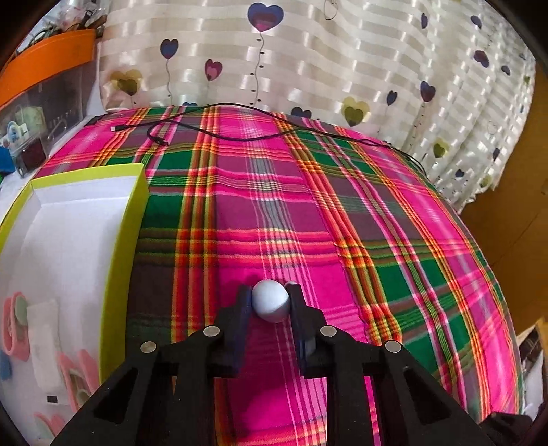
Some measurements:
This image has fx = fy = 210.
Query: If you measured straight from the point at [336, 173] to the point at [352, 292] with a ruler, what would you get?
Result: Best guess: 6.7 in.
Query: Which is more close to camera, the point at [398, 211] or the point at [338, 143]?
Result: The point at [398, 211] sits closer.
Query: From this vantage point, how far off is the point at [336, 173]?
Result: The camera is 10.3 in from the point at [336, 173].
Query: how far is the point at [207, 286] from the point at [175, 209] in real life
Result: 3.0 in
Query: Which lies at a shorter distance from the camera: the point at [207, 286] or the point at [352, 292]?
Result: It's the point at [207, 286].
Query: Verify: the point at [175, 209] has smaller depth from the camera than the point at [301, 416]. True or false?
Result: False
